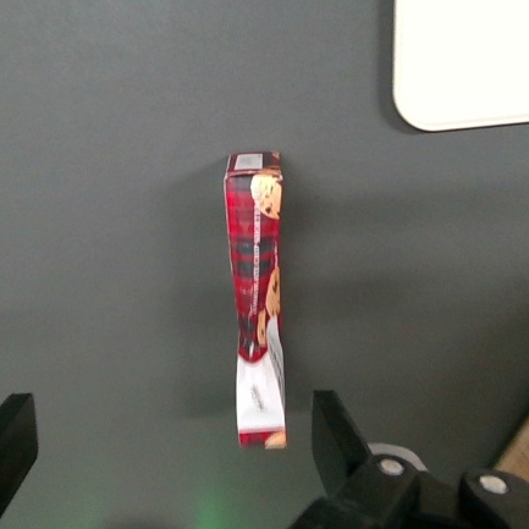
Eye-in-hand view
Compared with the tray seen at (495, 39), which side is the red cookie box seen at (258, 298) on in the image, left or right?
left
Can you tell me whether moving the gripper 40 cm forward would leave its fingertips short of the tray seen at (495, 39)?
no
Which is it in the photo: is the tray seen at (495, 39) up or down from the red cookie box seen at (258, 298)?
up
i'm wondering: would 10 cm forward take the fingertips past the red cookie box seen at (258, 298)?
no
